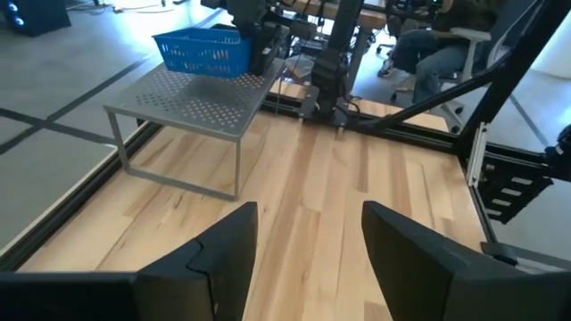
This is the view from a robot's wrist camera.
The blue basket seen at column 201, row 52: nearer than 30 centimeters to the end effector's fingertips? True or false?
false
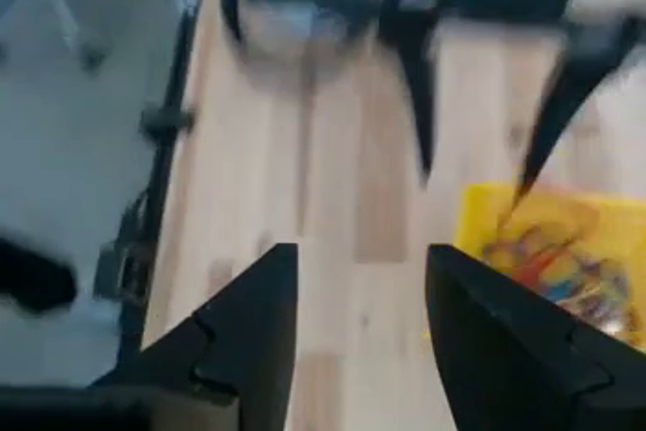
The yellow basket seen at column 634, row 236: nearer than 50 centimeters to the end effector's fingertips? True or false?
true
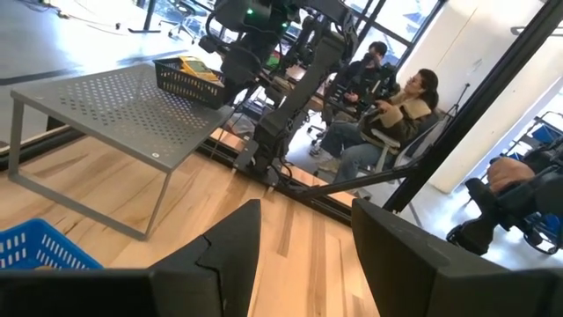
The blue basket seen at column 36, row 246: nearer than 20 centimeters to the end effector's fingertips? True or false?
false
